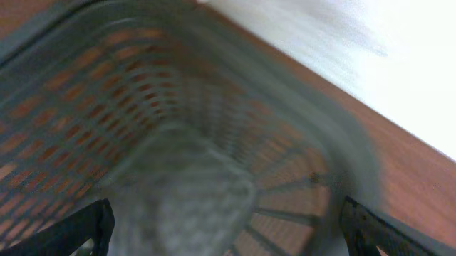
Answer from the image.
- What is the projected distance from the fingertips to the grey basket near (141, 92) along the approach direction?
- Still 23.7 centimeters.
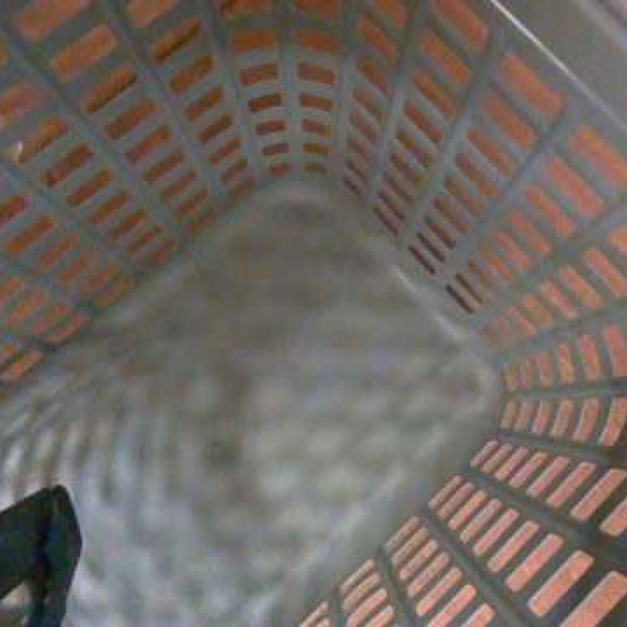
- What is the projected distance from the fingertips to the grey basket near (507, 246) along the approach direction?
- Still 19.2 centimeters.
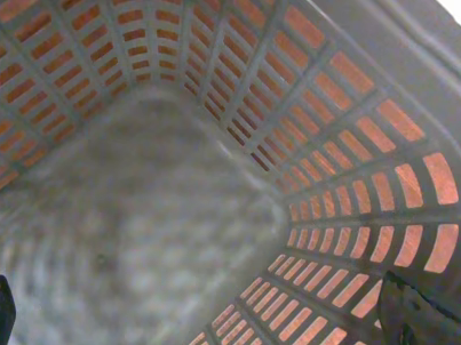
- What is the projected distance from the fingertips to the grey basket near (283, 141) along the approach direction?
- Still 20.9 centimeters.
